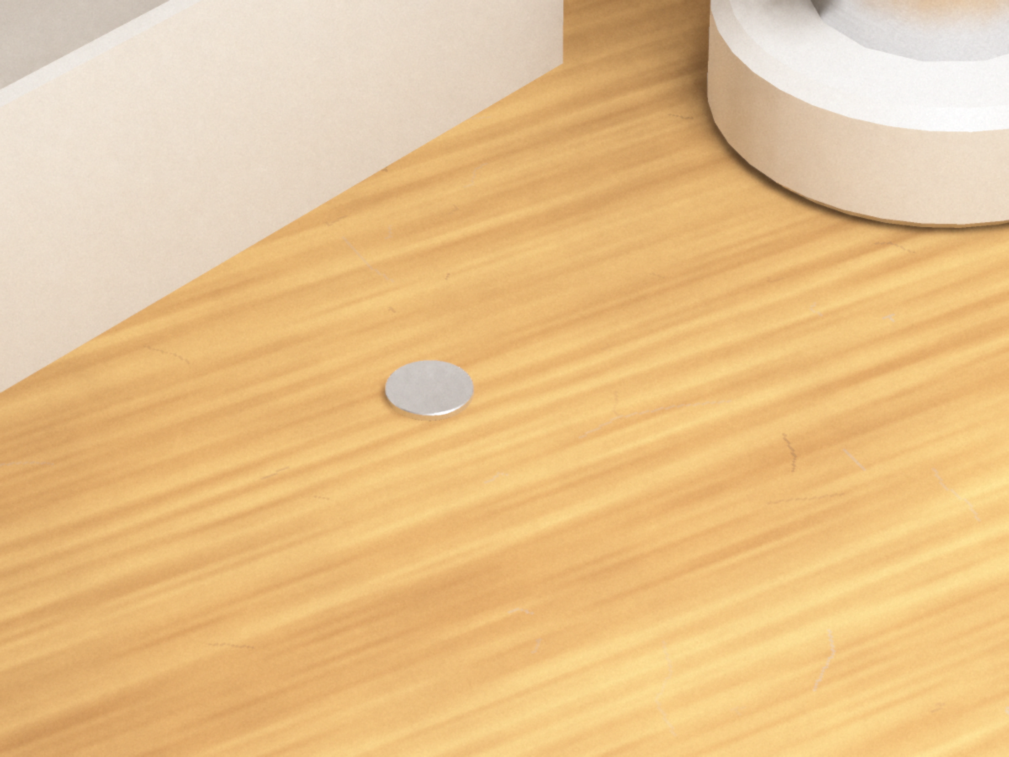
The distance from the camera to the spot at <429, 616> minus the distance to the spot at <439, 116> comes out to -14.0 cm.
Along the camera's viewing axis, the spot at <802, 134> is 93.9 cm out.
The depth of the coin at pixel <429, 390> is 89.2 cm.
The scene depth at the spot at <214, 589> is 84.1 cm.
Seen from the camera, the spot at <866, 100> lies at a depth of 92.8 cm.
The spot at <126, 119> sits 88.6 cm from the camera.
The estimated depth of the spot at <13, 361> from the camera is 89.3 cm.
